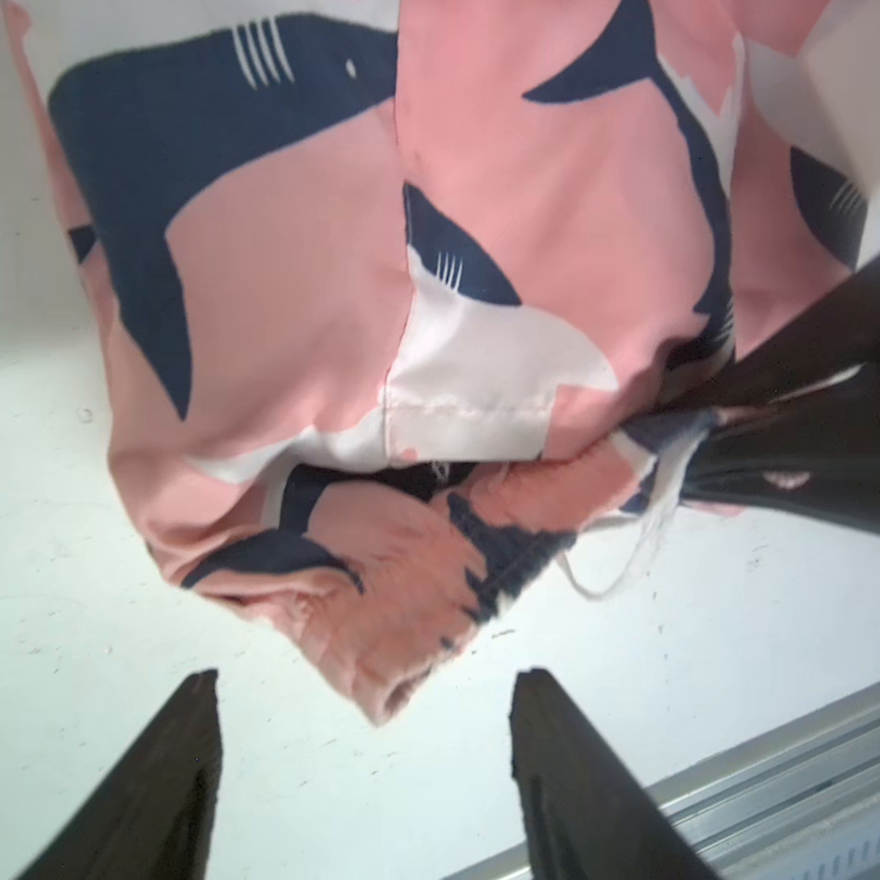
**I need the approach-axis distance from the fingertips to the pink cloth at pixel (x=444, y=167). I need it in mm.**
Around 76 millimetres to go.

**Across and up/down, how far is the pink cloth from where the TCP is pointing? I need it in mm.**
Adjust 16 millimetres to the right and 74 millimetres up.

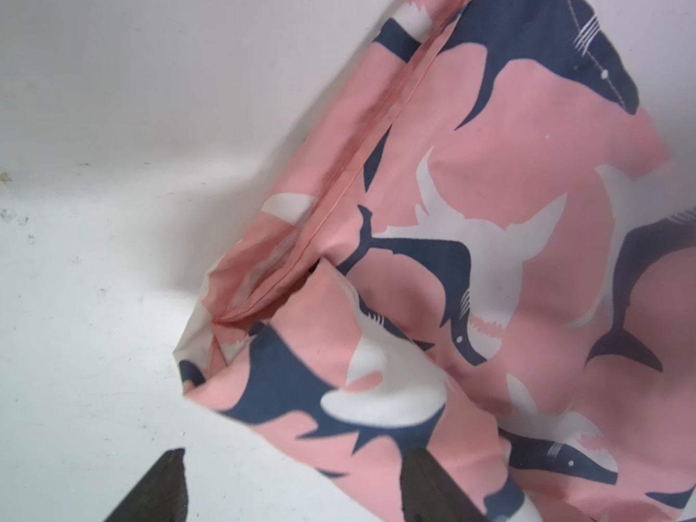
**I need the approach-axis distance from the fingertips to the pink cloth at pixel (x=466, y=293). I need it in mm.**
Around 112 millimetres to go.

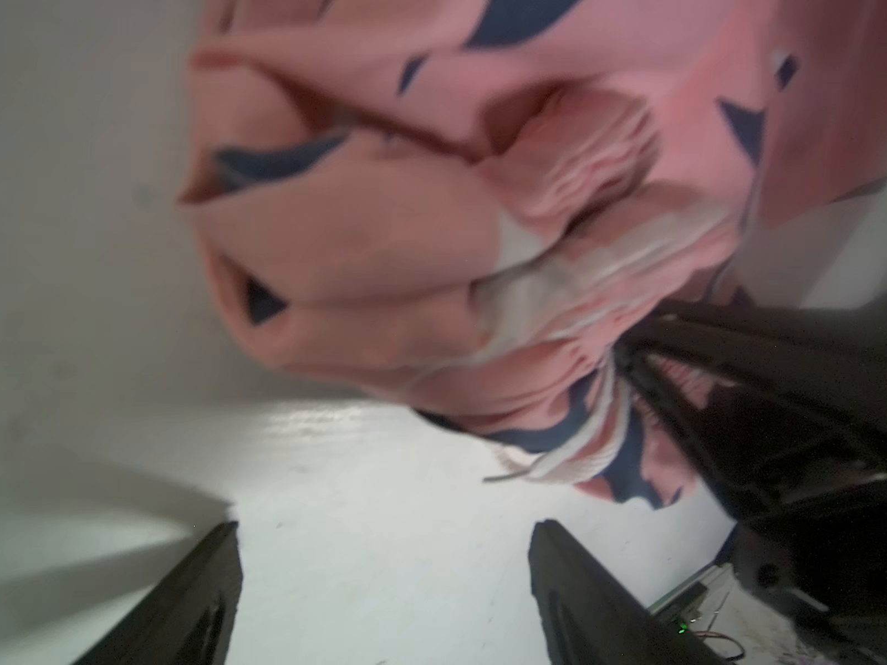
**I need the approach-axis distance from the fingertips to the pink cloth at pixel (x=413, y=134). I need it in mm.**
Around 8 millimetres to go.

